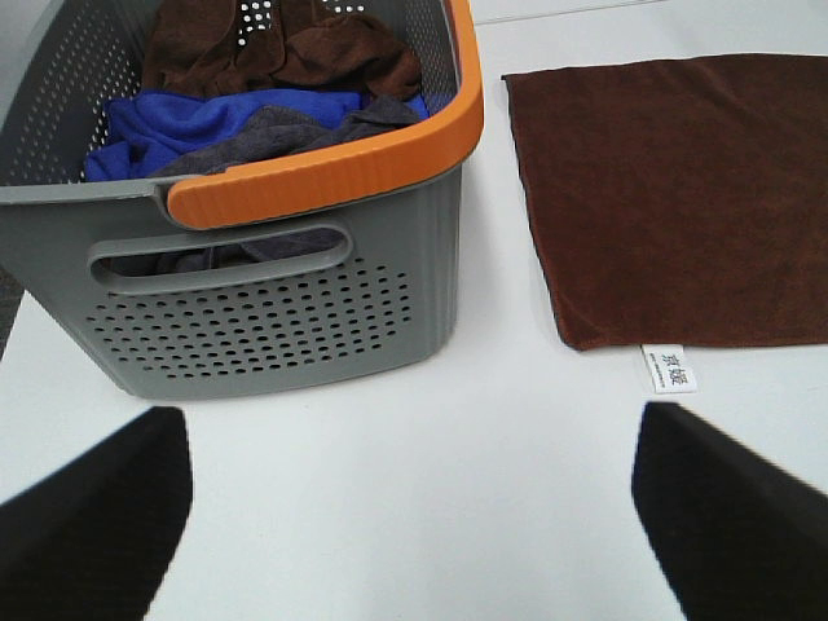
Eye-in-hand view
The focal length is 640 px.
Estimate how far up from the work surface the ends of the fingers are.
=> 24.6 cm
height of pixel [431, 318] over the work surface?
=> 4.7 cm
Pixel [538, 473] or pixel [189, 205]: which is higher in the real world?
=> Pixel [189, 205]
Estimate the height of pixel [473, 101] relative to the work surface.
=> 18.9 cm
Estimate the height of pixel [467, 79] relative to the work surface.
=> 19.2 cm
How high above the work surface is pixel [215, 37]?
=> 8.8 cm
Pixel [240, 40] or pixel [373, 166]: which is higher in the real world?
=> Pixel [373, 166]
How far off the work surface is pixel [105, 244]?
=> 15.6 cm
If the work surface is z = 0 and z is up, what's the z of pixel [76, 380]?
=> 0.0 cm
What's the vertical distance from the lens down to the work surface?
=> 35.9 cm
